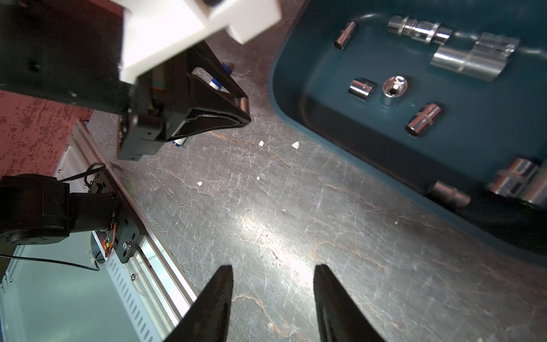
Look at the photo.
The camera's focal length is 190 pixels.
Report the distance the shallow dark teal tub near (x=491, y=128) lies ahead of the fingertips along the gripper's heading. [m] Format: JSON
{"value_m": 0.097}
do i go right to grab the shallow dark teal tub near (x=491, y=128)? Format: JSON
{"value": true}
